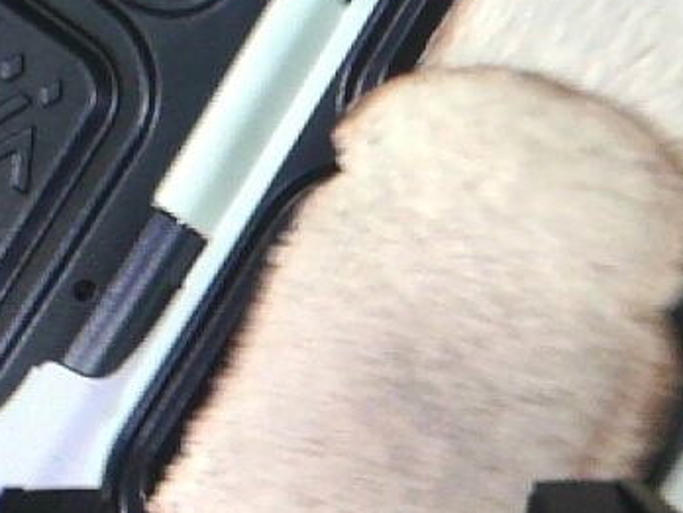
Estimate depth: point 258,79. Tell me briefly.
It's roughly 281 mm from the lens.
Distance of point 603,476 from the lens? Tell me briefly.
188 mm, roughly.
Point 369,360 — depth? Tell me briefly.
It's about 207 mm away.
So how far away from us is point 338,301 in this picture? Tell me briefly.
The depth is 206 mm.
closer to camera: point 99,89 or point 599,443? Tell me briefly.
Point 599,443 is nearer the lens.
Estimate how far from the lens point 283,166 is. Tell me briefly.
The depth is 280 mm.
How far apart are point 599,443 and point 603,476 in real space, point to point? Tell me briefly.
About 6 mm apart.
